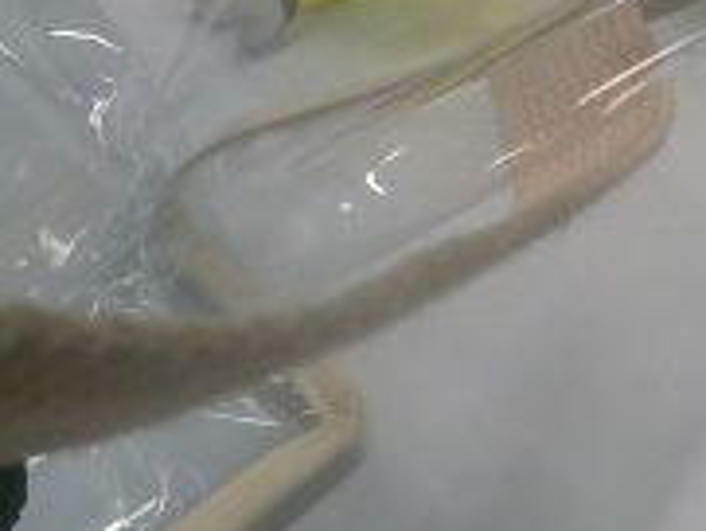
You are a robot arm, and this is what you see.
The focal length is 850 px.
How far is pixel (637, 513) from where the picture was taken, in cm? The depth is 18.7 cm.
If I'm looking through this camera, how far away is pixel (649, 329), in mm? Somewhere near 228 mm.
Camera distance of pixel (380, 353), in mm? About 200 mm from the camera.
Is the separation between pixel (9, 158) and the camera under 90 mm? nope
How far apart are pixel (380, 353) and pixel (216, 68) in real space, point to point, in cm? I get 11.4 cm.
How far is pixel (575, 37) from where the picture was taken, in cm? Depth: 12.6 cm.
